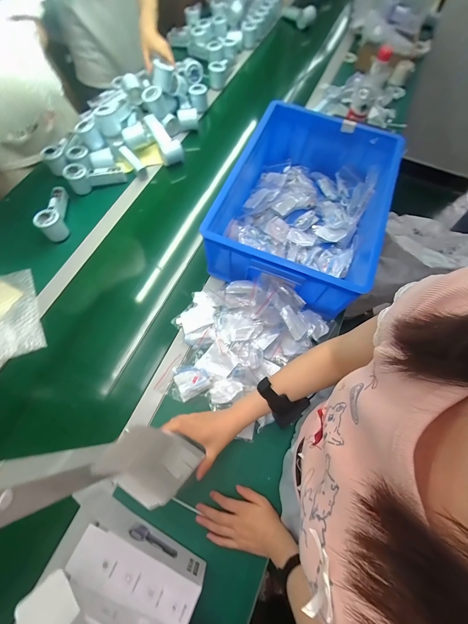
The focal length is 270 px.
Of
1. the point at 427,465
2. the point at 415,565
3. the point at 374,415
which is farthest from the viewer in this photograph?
the point at 374,415

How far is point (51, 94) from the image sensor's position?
0.51m

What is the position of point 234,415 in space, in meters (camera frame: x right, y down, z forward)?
(0.002, 0.178, 0.456)

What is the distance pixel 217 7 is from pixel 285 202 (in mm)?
984

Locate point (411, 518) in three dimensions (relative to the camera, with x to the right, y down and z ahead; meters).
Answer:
(0.092, 0.107, 0.138)

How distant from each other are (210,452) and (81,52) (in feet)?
4.52

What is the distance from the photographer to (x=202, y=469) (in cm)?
42.5

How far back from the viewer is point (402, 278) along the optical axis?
803mm

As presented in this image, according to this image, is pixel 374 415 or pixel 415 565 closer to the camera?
pixel 415 565

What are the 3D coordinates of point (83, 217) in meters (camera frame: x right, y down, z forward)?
(-0.450, -0.283, 0.793)

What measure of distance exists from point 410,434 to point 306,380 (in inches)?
10.43

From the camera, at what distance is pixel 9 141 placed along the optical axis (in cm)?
77.7

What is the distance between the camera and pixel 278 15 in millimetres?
1053

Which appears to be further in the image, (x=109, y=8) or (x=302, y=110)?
(x=109, y=8)

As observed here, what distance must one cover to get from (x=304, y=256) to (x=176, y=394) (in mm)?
447

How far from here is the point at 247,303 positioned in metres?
0.59

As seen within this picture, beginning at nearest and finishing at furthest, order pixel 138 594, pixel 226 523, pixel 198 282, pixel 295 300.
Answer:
1. pixel 138 594
2. pixel 226 523
3. pixel 295 300
4. pixel 198 282

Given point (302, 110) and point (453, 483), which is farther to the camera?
point (302, 110)

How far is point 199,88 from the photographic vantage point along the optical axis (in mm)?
849

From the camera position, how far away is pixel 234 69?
3.190ft

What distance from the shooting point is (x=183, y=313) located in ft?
2.05

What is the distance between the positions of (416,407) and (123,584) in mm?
484

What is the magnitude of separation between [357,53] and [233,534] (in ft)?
5.11
